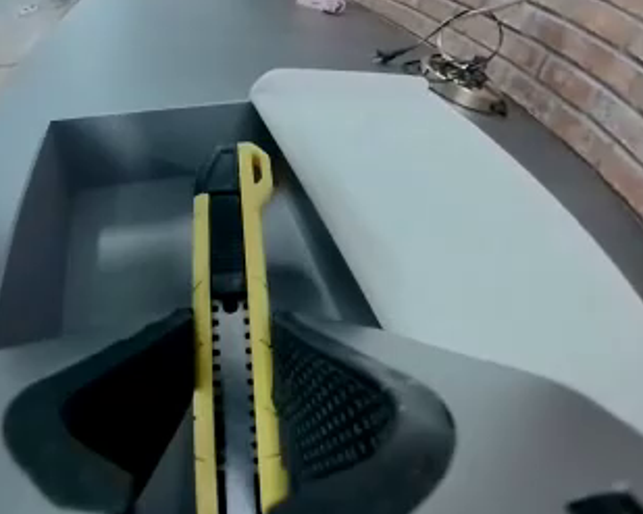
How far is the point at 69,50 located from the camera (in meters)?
0.249

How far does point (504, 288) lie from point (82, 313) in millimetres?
184

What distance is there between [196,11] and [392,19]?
1.865ft

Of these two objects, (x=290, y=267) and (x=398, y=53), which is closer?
(x=290, y=267)

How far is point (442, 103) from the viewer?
0.207 m

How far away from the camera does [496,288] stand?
12.2 cm

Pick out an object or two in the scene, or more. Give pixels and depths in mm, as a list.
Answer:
- knife [246,225]: 118 mm
- open grey box [92,217]: 154 mm

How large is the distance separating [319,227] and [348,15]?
0.746 m

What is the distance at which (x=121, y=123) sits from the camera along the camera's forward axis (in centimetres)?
13.6

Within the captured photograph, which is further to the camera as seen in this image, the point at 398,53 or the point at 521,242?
the point at 398,53

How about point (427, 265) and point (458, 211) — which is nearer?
point (427, 265)

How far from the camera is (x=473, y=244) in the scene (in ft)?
0.433

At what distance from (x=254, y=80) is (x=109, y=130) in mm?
230

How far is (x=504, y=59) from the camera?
524 mm

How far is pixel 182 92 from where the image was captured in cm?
25.9

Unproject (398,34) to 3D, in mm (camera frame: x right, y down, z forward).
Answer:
(215, -513, 642)

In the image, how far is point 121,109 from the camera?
217mm

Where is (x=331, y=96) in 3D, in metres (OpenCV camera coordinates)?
(0.009, -0.092, 0.169)
